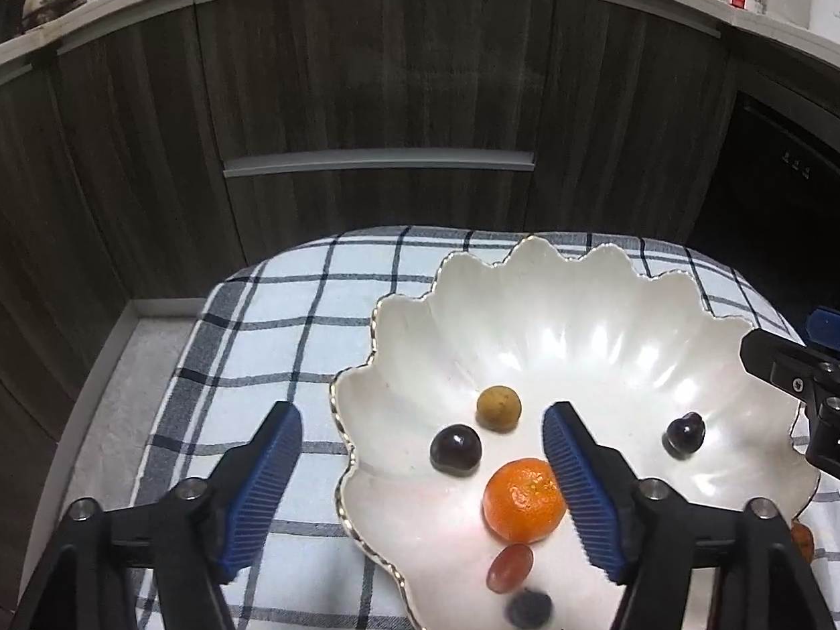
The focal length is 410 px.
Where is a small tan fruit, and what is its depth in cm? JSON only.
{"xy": [499, 409], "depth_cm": 23.4}
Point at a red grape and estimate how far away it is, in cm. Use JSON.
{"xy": [509, 567], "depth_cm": 16.7}
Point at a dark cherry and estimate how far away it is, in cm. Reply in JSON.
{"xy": [455, 452], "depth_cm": 20.9}
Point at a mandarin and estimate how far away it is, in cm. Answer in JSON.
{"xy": [524, 500], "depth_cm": 17.6}
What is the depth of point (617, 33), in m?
0.54
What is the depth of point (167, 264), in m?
0.83
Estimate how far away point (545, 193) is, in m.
0.76
